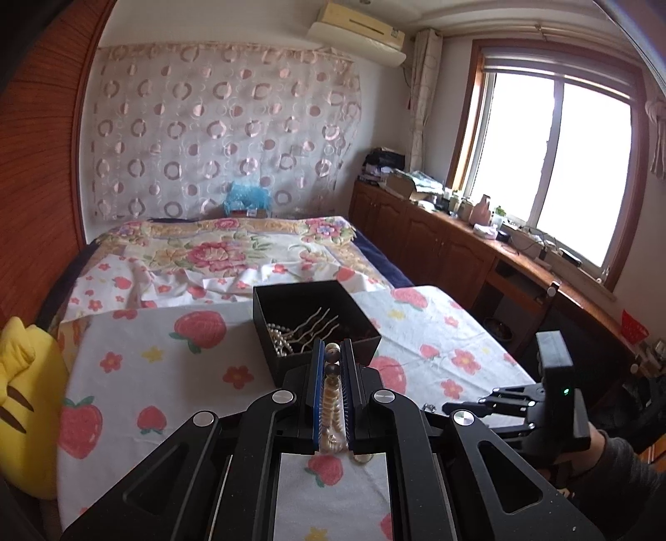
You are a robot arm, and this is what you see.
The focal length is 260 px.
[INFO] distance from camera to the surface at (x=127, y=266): 76.8 cm
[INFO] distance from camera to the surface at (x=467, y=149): 168.5 cm
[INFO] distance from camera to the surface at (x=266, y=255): 114.2 cm
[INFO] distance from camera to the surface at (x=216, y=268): 95.8 cm
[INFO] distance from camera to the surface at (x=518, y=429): 16.6 cm
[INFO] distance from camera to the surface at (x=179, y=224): 119.7 cm
